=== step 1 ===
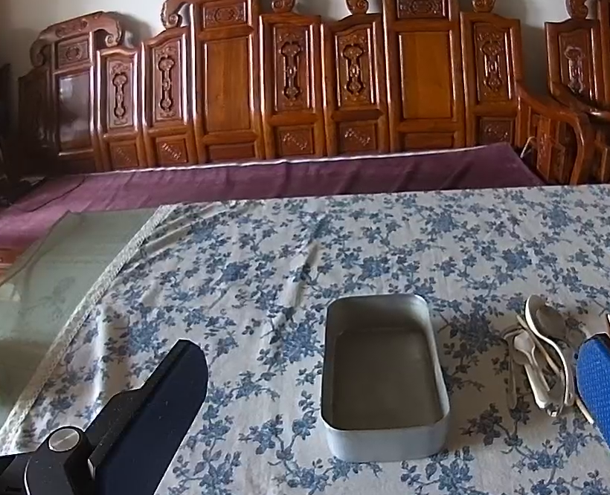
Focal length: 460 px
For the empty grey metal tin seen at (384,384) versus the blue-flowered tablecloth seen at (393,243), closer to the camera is the empty grey metal tin.
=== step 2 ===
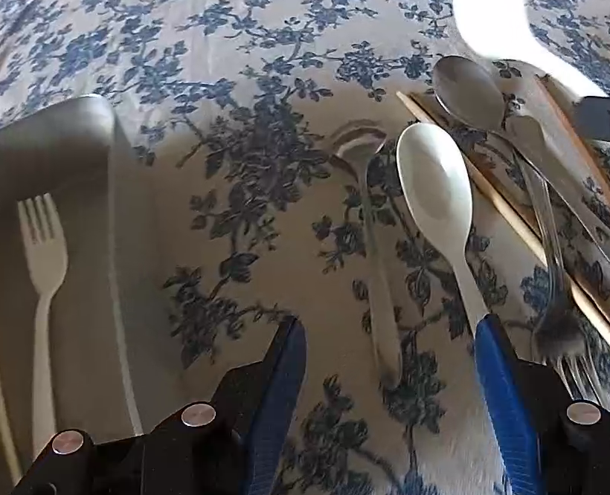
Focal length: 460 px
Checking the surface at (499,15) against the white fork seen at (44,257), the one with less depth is the surface at (499,15).
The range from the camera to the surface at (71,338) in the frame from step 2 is 0.188 metres.
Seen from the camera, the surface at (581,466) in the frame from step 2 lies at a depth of 0.060 metres.
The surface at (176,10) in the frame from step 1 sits 1.494 metres from the camera.
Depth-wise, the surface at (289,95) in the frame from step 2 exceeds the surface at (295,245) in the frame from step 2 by 0.053 metres.
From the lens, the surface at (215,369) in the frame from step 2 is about 0.176 metres away.
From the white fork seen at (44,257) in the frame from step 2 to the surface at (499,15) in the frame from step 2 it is 0.242 metres.
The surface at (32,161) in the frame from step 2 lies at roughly 0.209 metres from the camera.
